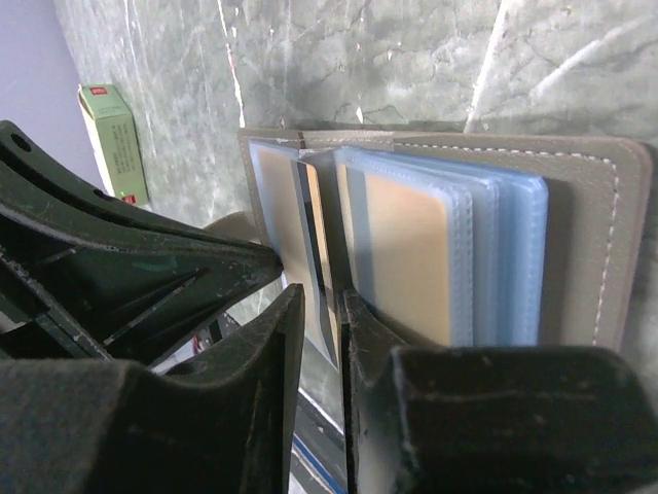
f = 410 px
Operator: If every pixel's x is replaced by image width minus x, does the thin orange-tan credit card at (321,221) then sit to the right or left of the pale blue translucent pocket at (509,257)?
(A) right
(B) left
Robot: (A)
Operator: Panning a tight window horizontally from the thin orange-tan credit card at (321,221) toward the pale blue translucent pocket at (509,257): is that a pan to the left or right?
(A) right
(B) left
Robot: (A)
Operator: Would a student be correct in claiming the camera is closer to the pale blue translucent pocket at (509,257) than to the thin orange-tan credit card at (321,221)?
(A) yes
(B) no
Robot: (A)
